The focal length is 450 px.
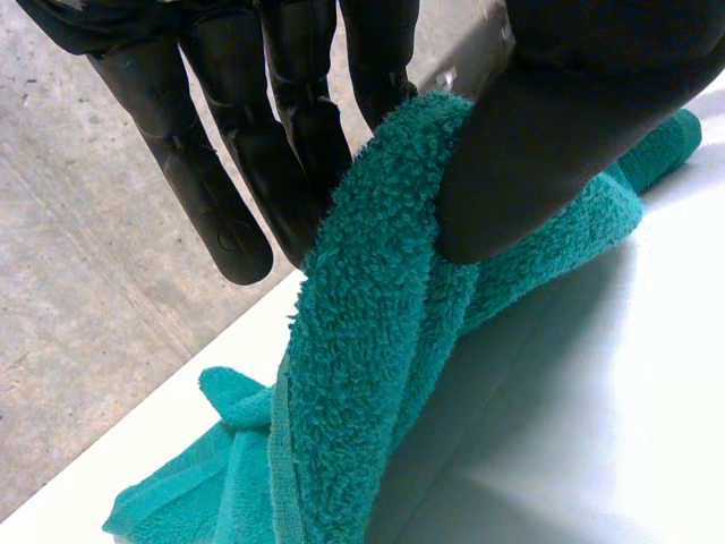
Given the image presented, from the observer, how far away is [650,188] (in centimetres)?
33.6

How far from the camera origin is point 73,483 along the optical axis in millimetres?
503

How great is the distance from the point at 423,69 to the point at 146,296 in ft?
2.536

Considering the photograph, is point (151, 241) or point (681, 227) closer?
point (681, 227)

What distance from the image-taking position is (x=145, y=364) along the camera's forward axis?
637 millimetres

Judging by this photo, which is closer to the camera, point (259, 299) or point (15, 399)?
point (15, 399)

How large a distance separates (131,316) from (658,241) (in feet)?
2.073

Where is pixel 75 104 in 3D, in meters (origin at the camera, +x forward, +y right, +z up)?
(0.608, -0.398, 0.236)

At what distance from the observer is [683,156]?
0.334 m

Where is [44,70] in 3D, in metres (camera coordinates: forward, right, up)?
(0.591, -0.428, 0.275)

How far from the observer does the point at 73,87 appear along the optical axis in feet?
1.995

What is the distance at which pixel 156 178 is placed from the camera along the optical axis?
2.177ft

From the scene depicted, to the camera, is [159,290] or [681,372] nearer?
[681,372]

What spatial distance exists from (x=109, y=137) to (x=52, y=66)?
0.357ft

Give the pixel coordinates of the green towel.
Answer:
(374, 374)

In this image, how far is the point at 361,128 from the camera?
90.0 cm

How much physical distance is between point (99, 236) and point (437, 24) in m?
0.892

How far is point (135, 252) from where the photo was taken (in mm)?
640
